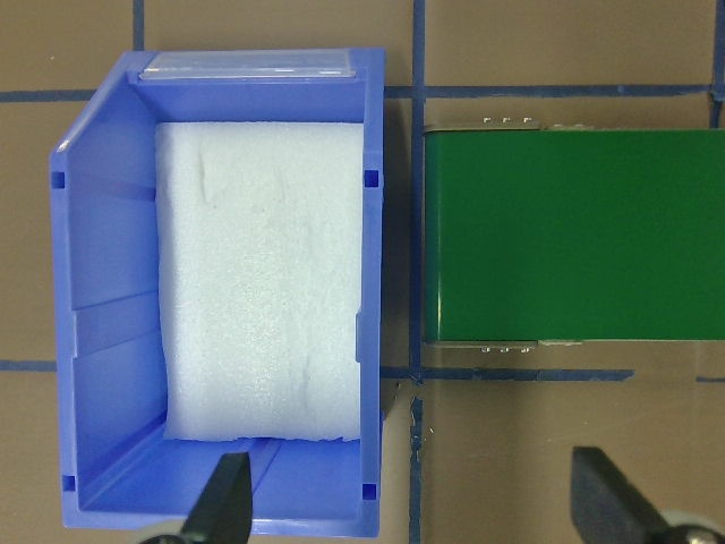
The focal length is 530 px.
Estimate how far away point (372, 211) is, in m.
0.311
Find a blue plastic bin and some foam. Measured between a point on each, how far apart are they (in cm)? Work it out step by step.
Blue plastic bin: pixel (127, 478), depth: about 37.4 cm
Foam: pixel (261, 198), depth: about 42.1 cm
Gap across the image: about 22.3 cm
Depth gap = 42.1 - 37.4 = 4.7 cm
Total distance = sqrt(gap across the image^2 + depth gap^2) = sqrt(22.3^2 + 4.7^2) = 22.8 cm
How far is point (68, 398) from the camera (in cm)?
33.1
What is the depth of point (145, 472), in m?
0.384
